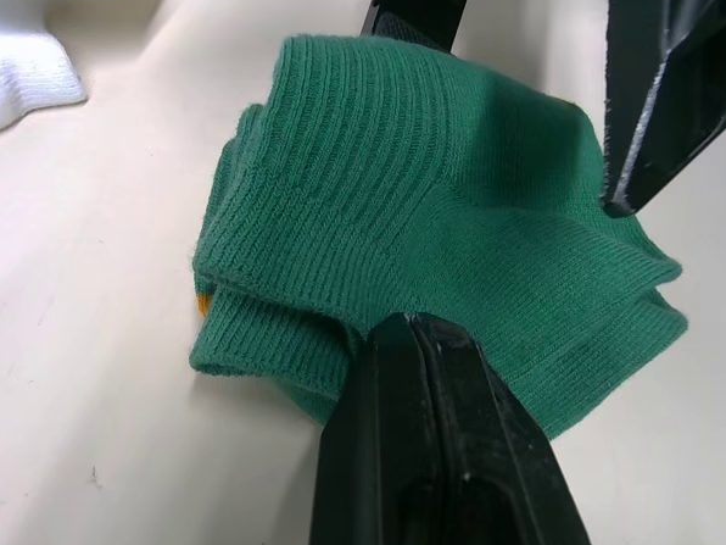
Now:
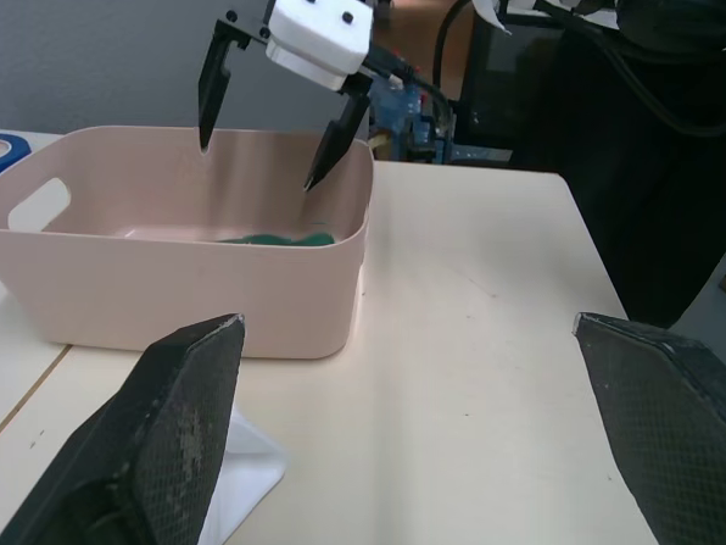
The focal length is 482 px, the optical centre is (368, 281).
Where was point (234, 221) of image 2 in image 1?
out of view
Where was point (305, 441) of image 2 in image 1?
out of view
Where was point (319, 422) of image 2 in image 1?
out of view
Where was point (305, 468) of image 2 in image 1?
out of view
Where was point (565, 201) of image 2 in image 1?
out of view
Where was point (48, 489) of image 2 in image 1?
on the gripper
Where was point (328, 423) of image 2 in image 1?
out of view
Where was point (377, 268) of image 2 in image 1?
out of view
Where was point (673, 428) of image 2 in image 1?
on the gripper
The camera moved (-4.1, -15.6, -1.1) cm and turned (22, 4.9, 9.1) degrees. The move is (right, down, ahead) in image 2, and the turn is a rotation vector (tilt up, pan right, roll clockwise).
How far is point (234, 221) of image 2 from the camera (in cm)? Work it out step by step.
In image 1: out of view, so can't triangulate
Depth ≈ 40.1 cm
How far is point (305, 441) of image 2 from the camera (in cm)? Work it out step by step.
In image 1: out of view, so can't triangulate
Depth ≈ 26.4 cm
